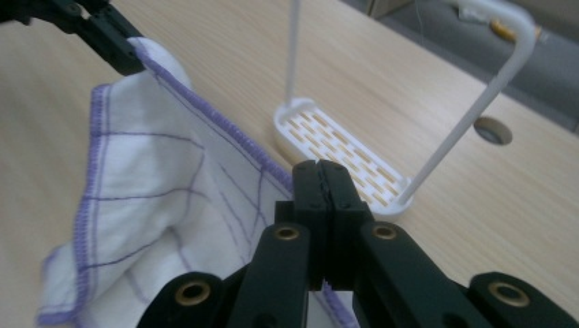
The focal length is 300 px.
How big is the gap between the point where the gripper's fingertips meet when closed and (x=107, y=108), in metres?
0.159

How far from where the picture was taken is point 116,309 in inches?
8.43

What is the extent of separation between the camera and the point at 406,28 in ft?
5.525

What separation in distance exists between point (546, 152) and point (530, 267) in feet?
0.552

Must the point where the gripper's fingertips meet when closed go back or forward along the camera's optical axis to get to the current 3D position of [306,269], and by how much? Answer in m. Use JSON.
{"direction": "back", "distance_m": 0.056}

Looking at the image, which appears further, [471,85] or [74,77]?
[471,85]

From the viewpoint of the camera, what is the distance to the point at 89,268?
192mm

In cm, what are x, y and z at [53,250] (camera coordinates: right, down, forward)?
(-18.0, 6.6, 22.5)

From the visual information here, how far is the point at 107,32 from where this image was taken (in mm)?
183

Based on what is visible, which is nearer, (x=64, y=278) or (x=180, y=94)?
(x=180, y=94)

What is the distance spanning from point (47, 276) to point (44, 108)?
20.3cm

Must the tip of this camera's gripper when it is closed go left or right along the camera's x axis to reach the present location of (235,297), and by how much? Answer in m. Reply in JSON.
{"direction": "left", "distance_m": 0.019}

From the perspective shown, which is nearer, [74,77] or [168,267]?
[168,267]

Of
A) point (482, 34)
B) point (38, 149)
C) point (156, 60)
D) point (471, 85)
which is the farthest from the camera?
point (482, 34)

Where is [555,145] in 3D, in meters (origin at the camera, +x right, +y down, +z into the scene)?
(0.332, -0.023, 0.368)

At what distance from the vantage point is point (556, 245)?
0.288 meters

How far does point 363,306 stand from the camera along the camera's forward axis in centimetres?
6.9

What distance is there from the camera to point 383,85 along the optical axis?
400 mm

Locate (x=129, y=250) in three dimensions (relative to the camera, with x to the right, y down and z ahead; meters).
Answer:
(-0.112, 0.061, 0.208)

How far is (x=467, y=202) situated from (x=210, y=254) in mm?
259

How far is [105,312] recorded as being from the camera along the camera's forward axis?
213 mm

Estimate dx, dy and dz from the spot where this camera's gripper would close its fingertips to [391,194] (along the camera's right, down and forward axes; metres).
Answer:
(0.090, 0.023, 0.175)

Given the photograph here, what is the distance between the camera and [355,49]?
1.446 feet

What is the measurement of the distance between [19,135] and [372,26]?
0.490 meters

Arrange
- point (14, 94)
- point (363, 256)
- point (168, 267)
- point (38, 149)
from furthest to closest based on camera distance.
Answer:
point (14, 94) → point (38, 149) → point (168, 267) → point (363, 256)

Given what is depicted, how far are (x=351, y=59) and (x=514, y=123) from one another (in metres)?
0.230

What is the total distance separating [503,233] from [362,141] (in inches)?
6.49
